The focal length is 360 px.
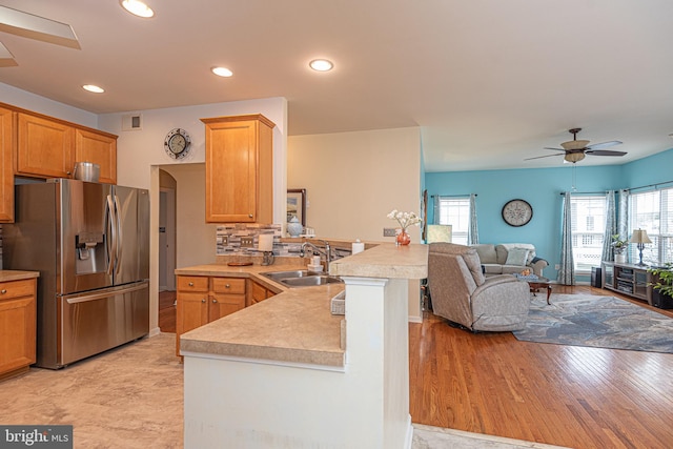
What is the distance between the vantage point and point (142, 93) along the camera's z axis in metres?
3.36

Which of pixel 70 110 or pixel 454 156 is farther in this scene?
pixel 454 156

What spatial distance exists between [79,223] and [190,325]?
4.25 feet

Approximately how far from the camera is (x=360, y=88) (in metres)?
3.28

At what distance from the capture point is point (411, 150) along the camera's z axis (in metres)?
4.57

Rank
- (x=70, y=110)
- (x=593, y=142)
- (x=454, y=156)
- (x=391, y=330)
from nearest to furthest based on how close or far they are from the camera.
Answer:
(x=391, y=330)
(x=70, y=110)
(x=593, y=142)
(x=454, y=156)

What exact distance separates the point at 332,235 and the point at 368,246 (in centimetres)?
237

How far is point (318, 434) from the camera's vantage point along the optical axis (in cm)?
114

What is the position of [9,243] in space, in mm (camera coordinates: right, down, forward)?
(-2866, 166, 3125)

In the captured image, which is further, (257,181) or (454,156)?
(454,156)

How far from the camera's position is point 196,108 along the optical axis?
3740 mm

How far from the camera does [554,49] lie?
2545mm

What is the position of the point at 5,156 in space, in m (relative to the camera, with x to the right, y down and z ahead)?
(-2.73, -0.56, 2.94)

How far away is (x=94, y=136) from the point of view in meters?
3.70

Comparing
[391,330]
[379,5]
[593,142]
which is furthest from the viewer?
[593,142]

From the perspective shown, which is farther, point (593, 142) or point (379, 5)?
point (593, 142)

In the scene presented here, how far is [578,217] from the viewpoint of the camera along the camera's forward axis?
767 cm

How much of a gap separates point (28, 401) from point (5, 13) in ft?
7.97

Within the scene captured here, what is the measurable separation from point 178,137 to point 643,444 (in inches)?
173

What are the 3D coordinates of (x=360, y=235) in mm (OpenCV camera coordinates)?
(315, 140, 4746)

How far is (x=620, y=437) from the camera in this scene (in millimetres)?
2076

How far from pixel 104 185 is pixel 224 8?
2.13 m

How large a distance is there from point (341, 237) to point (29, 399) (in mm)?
3410
